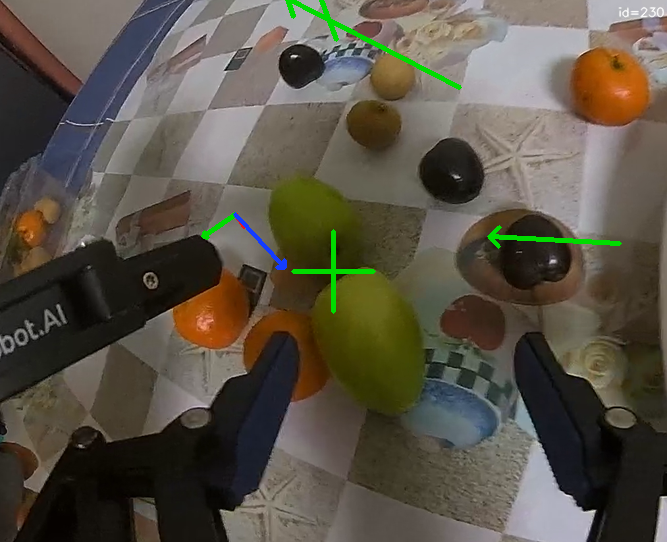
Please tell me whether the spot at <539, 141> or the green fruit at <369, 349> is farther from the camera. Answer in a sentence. The more distant is the spot at <539, 141>.
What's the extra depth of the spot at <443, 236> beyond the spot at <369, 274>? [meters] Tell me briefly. 0.023m more distance.
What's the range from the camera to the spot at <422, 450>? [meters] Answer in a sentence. It's 0.144m away.
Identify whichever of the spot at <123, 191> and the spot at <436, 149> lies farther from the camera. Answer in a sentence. The farther one is the spot at <123, 191>.
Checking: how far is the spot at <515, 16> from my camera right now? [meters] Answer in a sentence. It's about 0.182m away.
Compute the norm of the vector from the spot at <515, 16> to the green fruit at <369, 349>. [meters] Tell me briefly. Looks like 0.202m.
